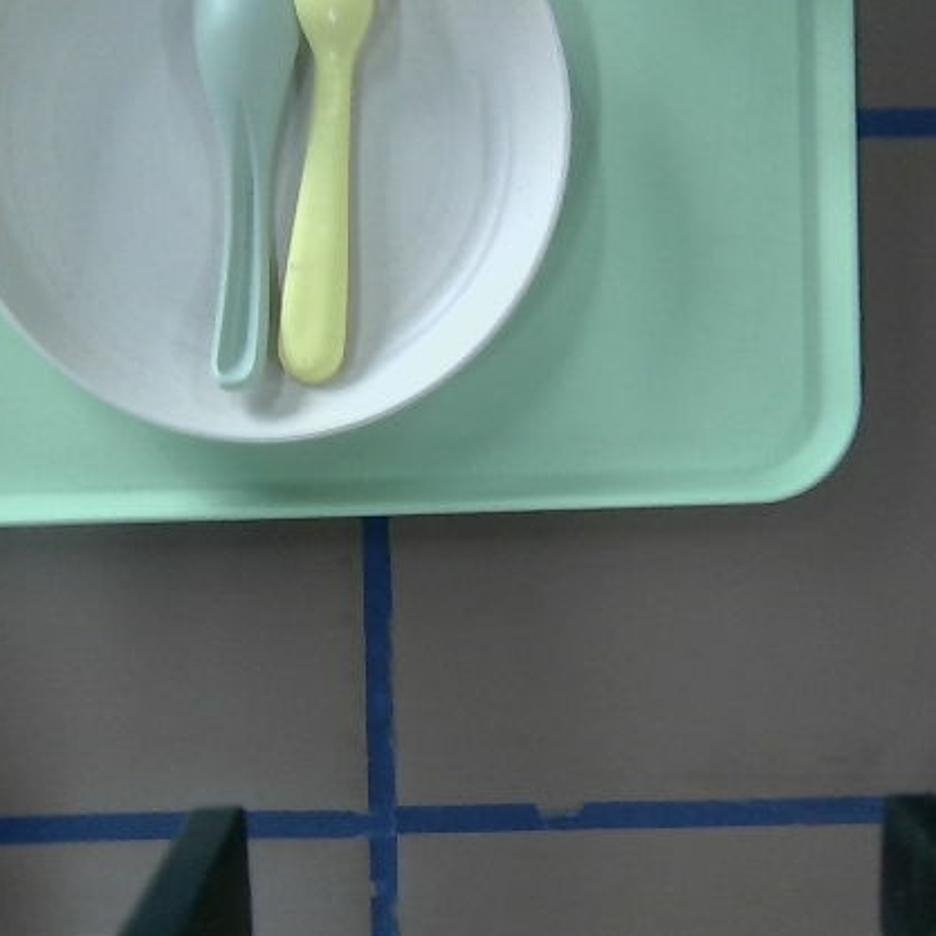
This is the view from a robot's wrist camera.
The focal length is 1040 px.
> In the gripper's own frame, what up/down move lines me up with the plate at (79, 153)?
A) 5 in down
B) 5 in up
B
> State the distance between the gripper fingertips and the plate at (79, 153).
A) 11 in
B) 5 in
A
